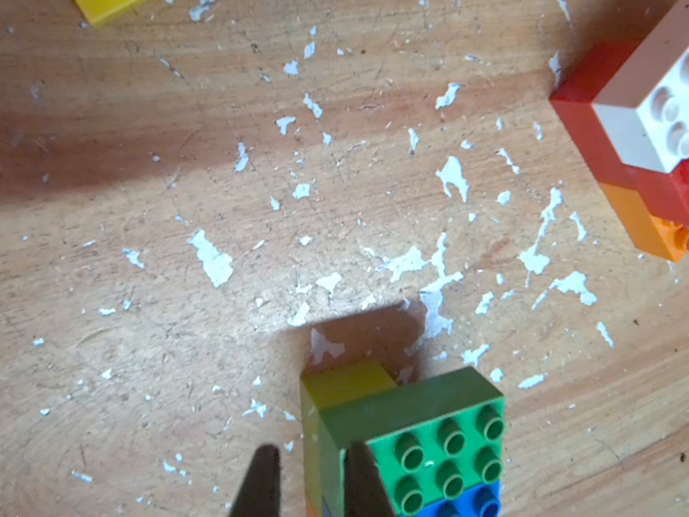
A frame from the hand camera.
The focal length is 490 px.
Tell me if point 637,11 is nearer to the camera than 10cm.
no
Distance of point 581,381 from the lens?
26.3cm
Is point 664,249 nearer the camera than point 476,425 is?
no
Estimate how far from the lens point 269,128 is.
15.6cm
How much distance separates the camera from point 410,231?
19.1cm
how far point 581,381 from point 664,249
7.4cm
What's the depth of point 532,182 in this frame?
21.0cm
